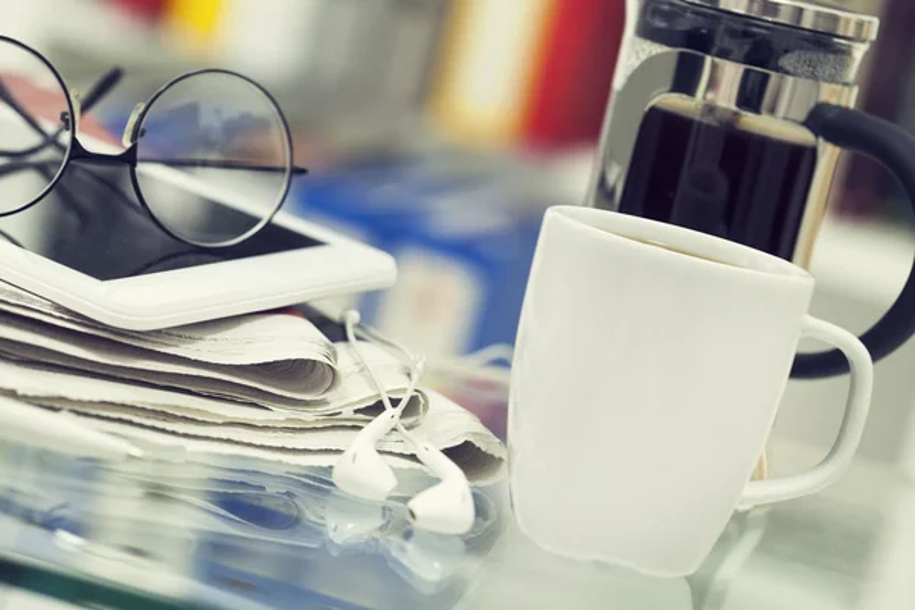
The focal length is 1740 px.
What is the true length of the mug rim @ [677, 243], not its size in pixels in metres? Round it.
0.08 metres
